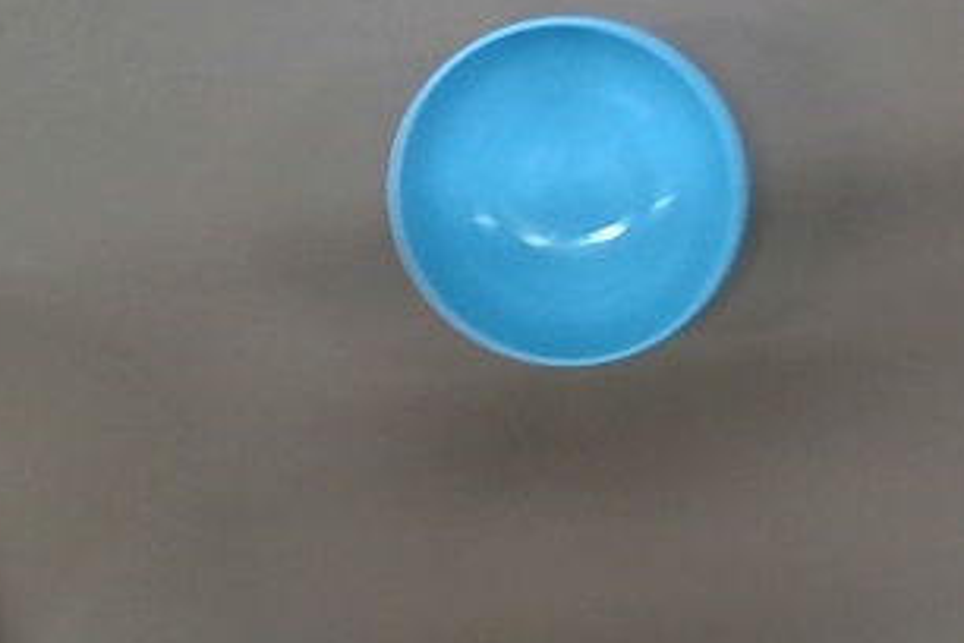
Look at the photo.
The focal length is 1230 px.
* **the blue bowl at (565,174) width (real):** 0.14 m
